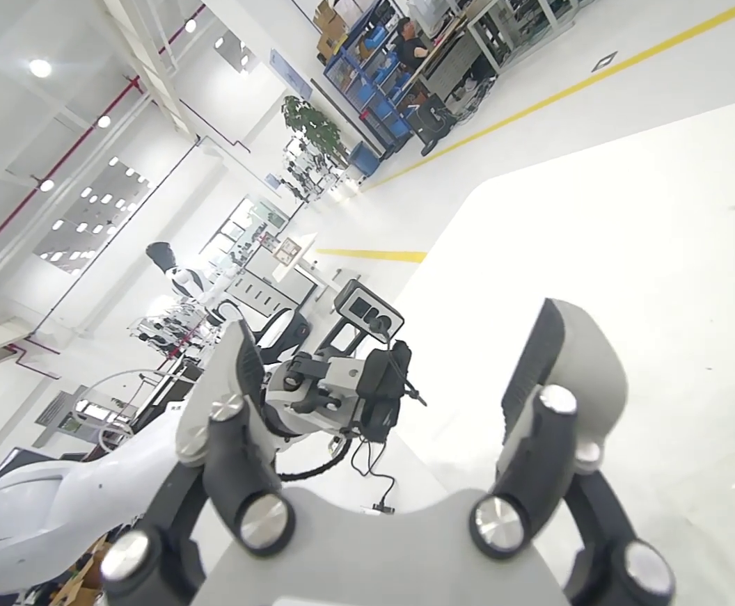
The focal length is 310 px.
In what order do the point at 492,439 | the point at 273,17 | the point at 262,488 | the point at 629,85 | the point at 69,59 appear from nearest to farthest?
1. the point at 262,488
2. the point at 492,439
3. the point at 629,85
4. the point at 273,17
5. the point at 69,59

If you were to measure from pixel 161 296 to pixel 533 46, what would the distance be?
6.743m

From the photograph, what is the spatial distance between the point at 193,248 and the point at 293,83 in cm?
356.4

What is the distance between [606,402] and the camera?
7.2cm

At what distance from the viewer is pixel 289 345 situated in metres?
2.970

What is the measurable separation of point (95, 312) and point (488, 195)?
23.747ft

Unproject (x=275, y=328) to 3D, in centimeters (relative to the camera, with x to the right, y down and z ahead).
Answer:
(-86.6, 24.7, 302.6)

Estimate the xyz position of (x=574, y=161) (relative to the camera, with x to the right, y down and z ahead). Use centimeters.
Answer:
(37.6, -25.7, 53.6)

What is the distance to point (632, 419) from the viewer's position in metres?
0.261

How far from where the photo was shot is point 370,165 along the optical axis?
515.4 cm

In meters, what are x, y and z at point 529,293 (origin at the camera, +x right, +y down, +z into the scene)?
(0.237, -0.013, 0.435)

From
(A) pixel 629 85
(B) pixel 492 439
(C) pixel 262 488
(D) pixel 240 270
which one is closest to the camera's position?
(C) pixel 262 488

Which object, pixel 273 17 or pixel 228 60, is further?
pixel 228 60

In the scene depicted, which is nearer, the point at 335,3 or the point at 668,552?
the point at 668,552

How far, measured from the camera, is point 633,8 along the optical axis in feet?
6.704

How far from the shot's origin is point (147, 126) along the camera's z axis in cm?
598.8

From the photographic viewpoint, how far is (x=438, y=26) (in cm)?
337.9

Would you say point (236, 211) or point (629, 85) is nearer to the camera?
point (629, 85)

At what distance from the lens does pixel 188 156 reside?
6.062 metres

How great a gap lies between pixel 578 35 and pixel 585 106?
1.255m

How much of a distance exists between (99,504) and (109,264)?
23.099 feet

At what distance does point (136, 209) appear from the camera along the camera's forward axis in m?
6.027

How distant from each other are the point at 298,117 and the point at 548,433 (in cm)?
585.8
